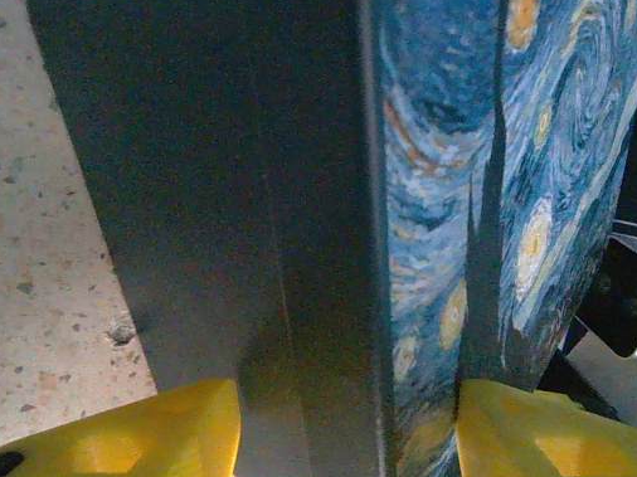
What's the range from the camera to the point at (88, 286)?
Roughly 4.3 inches from the viewpoint.
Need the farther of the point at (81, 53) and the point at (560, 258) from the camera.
The point at (560, 258) is further.
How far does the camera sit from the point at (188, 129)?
Somewhere near 2.7 inches.
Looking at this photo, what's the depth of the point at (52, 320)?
4.1 inches, roughly.
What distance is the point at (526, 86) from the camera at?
The camera is 3.0 inches from the point at (526, 86).
